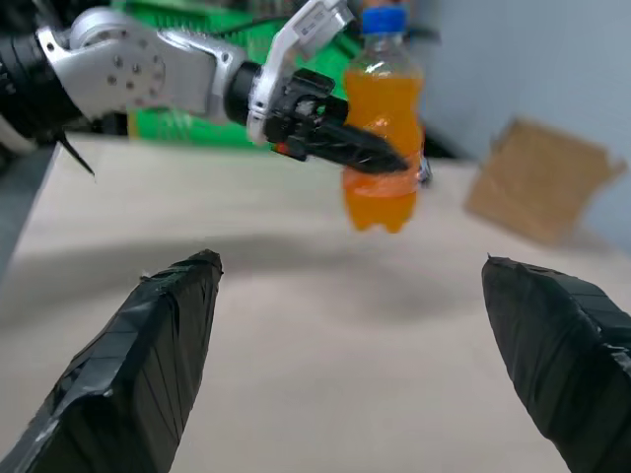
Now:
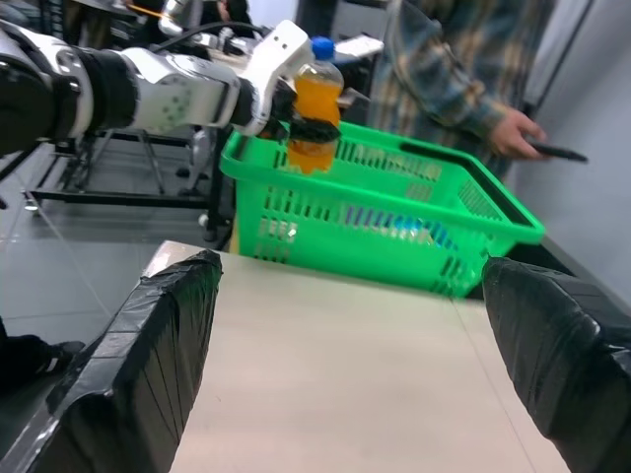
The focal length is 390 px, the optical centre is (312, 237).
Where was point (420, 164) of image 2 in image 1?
hidden
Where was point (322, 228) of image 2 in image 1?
hidden
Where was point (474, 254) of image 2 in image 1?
hidden
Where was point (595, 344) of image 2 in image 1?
on the gripper
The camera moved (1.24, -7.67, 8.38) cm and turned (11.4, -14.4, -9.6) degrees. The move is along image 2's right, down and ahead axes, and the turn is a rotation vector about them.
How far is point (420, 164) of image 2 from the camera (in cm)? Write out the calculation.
In image 1: hidden, so can't triangulate
Depth ≈ 71.8 cm
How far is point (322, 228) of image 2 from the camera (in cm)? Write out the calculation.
In image 1: hidden, so can't triangulate
Depth ≈ 49.0 cm
